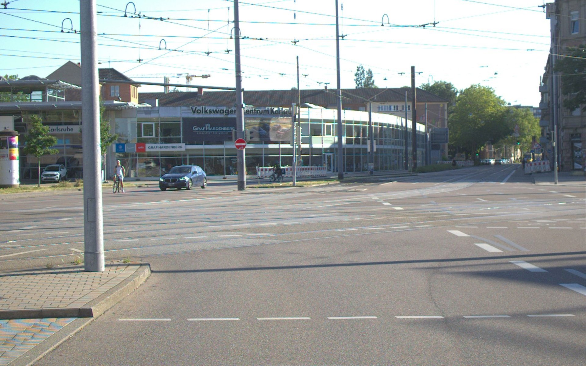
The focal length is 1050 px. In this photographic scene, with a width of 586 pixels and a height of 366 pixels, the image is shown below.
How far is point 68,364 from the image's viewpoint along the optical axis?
8062 mm

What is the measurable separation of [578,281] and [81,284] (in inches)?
264

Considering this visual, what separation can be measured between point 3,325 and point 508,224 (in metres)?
16.3

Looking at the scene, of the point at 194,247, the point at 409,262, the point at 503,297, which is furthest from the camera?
the point at 194,247

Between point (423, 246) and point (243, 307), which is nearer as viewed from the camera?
point (243, 307)

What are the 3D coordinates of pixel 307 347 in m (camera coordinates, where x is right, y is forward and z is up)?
(0.14, 8.92, -1.43)

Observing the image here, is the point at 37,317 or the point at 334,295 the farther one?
the point at 334,295

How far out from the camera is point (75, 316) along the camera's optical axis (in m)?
10.2

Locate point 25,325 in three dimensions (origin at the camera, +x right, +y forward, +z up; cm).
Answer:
(-251, 988, -137)

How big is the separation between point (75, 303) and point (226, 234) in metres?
11.4

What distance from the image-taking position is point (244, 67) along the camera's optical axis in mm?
54878

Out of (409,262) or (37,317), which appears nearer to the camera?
(37,317)

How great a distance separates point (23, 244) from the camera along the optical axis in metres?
20.1

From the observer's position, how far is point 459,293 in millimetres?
12947

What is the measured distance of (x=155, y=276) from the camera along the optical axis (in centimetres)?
1392

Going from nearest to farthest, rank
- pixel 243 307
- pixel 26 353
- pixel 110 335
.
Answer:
pixel 26 353 → pixel 110 335 → pixel 243 307

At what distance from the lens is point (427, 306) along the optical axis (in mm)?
11650

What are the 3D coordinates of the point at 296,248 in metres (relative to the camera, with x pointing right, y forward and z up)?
(0.09, 18.58, -1.22)

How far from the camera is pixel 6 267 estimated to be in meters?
15.6

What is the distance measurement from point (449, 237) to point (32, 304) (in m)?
11.9

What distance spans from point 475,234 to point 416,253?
4054mm

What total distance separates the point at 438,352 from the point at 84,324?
3392 millimetres

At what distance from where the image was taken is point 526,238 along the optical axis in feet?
67.8
